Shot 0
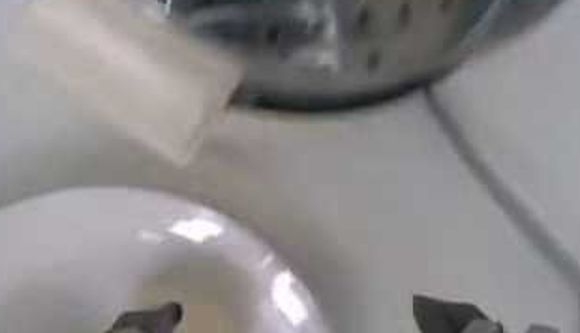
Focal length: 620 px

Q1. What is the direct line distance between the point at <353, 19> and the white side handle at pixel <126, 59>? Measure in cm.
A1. about 12.9 centimetres

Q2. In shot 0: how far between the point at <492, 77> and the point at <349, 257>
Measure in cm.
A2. about 18.5 centimetres

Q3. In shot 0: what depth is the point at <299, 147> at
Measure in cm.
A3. about 45.3 centimetres

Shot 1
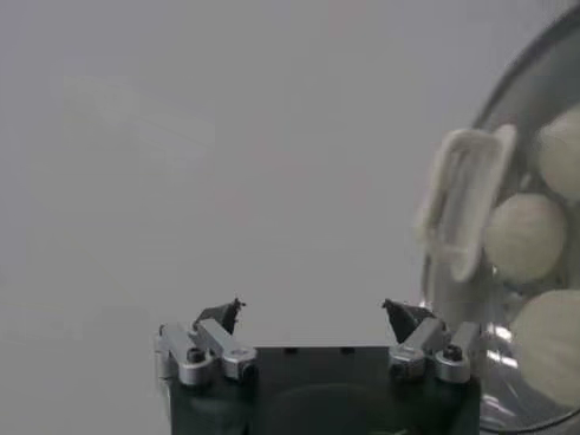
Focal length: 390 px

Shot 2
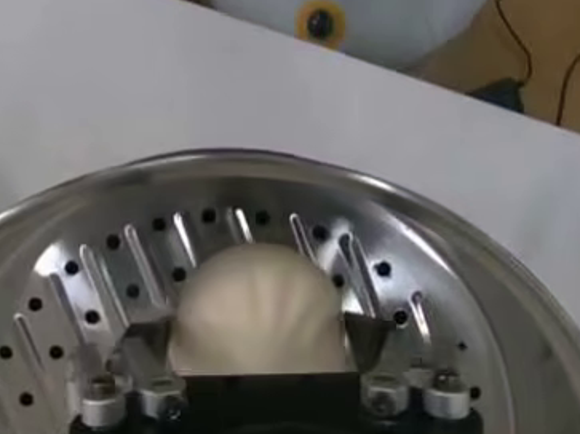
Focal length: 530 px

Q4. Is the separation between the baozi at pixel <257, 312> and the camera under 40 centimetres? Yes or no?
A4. yes

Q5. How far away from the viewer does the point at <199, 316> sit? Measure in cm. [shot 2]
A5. about 23.4 centimetres

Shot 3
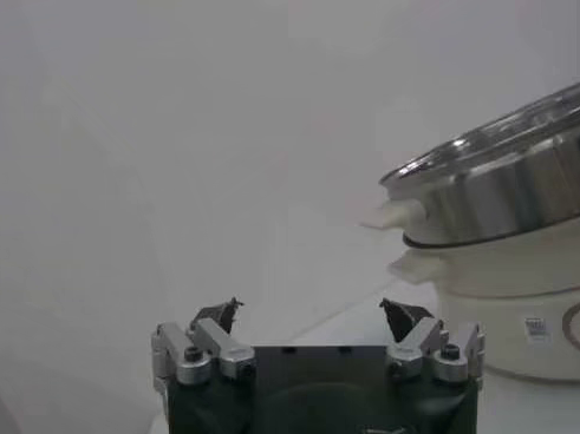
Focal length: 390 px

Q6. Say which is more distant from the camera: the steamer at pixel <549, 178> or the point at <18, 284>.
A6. the point at <18, 284>

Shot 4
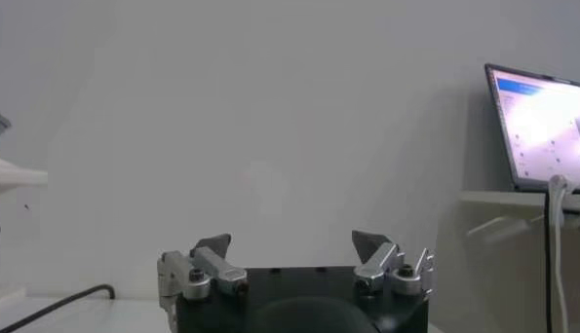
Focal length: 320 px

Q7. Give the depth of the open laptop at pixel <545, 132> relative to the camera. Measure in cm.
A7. about 62.6 centimetres

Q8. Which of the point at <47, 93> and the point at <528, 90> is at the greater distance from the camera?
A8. the point at <528, 90>

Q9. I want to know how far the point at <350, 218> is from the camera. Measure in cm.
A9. about 59.2 centimetres

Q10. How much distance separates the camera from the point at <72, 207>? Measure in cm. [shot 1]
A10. about 55.3 centimetres

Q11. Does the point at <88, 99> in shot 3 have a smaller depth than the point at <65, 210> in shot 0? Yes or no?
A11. no

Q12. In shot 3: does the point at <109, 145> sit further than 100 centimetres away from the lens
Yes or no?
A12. no

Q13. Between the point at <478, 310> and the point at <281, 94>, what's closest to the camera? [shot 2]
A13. the point at <478, 310>

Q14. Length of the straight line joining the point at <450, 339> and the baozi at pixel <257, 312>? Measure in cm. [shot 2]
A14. about 9.8 centimetres

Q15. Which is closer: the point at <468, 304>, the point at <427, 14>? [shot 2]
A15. the point at <468, 304>

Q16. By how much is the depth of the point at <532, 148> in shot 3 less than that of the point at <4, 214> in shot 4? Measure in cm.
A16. 19.1 centimetres

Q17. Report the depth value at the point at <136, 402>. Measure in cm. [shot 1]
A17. about 52.2 centimetres

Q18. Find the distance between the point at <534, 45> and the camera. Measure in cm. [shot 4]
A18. about 72.6 centimetres

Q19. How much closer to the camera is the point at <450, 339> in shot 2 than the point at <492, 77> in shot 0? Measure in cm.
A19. 23.2 centimetres

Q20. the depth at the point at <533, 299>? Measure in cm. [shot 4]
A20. about 54.4 centimetres

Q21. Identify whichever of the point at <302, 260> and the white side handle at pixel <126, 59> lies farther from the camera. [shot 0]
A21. the point at <302, 260>

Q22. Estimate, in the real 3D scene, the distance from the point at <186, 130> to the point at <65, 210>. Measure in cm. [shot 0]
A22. about 18.3 centimetres

